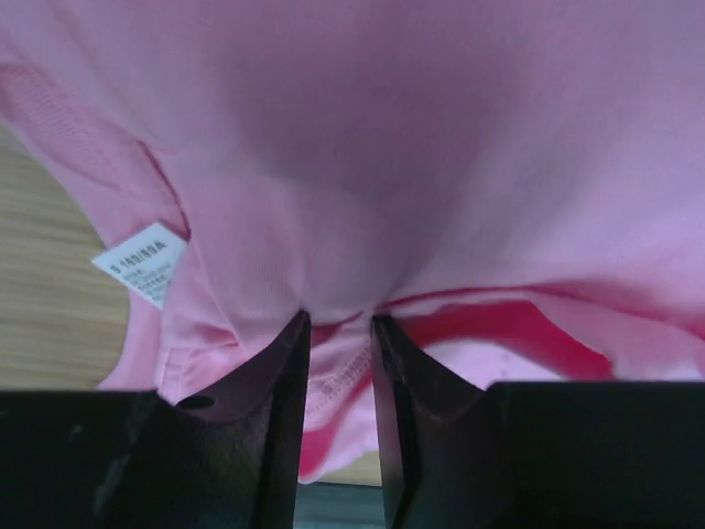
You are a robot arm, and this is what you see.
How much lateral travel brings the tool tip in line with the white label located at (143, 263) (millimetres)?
left: 57 millimetres

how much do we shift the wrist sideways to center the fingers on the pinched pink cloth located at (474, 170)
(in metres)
right: 0.03 metres

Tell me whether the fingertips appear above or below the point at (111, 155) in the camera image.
below

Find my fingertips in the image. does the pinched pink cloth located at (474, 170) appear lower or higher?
higher

